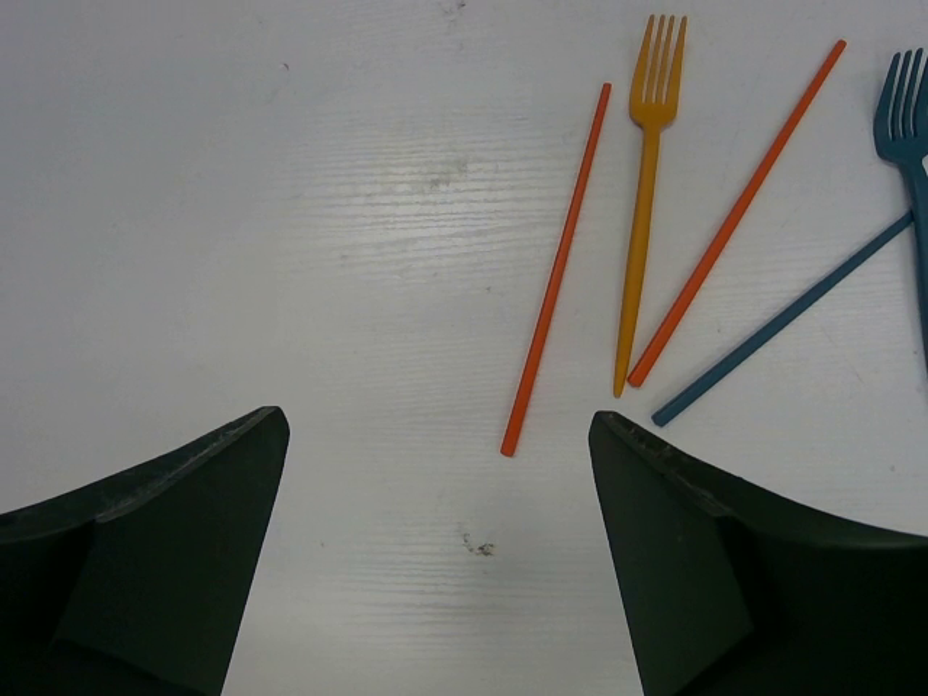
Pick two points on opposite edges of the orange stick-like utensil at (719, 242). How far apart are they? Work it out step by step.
True size ≈ 18.8 cm
Edge pixels: (632, 385), (844, 40)
Apparent size = √((844 - 632)² + (385 - 40)²) = 405 px
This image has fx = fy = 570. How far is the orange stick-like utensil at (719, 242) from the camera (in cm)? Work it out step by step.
Depth = focal length · true size / apparent size = 570 · 18.8 / 405 = 26.5 cm
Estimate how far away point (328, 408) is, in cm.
29.2
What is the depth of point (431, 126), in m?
0.285
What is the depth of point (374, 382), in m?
0.289
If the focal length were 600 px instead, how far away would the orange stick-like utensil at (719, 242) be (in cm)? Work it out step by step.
Depth = focal length · true size / apparent size = 600 · 18.8 / 405 = 27.9 cm
